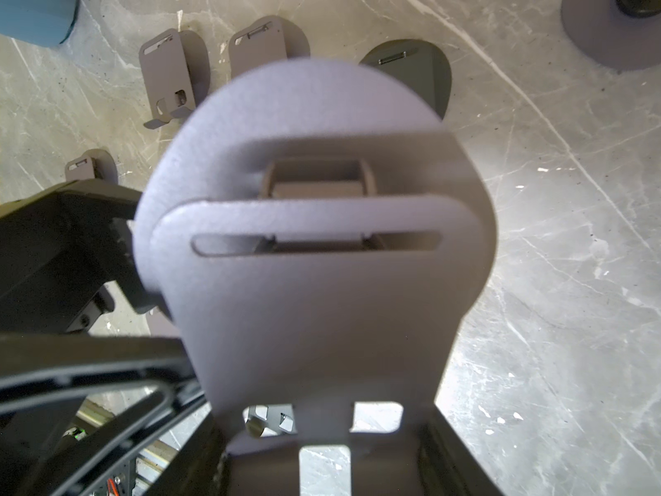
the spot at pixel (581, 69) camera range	201 mm
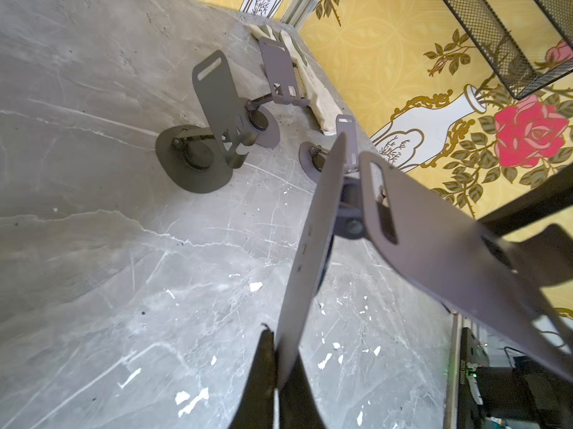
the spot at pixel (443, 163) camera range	599 mm
